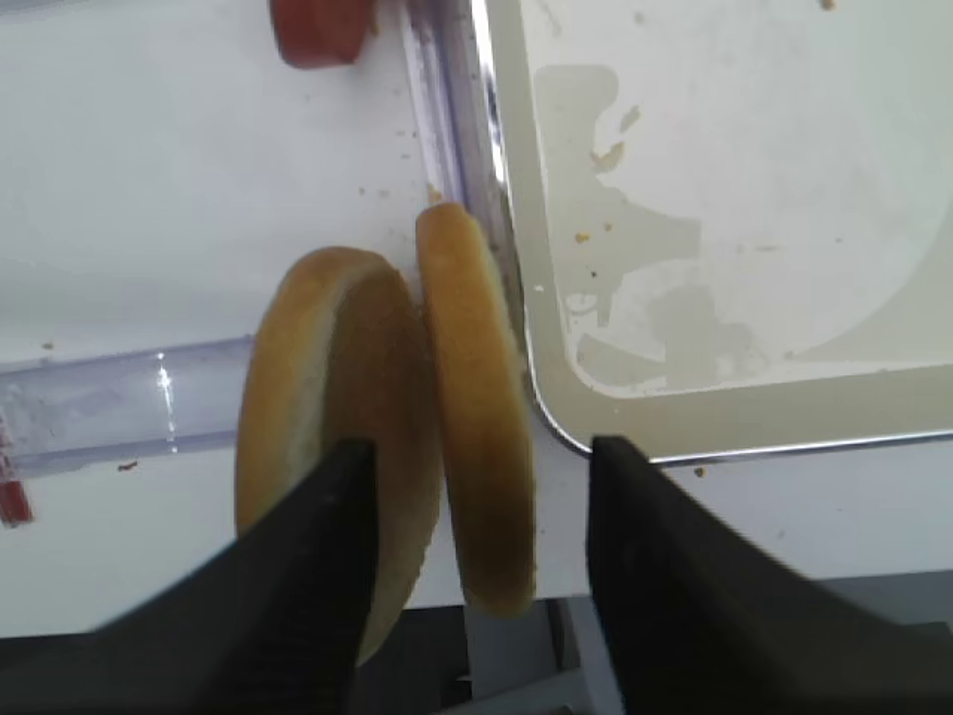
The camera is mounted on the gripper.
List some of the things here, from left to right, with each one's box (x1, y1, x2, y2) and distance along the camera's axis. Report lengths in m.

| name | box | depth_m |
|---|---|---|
| red object | [0, 419, 33, 527] | 0.252 |
| red object | [271, 0, 374, 69] | 0.156 |
| beige tray | [468, 0, 953, 460] | 0.203 |

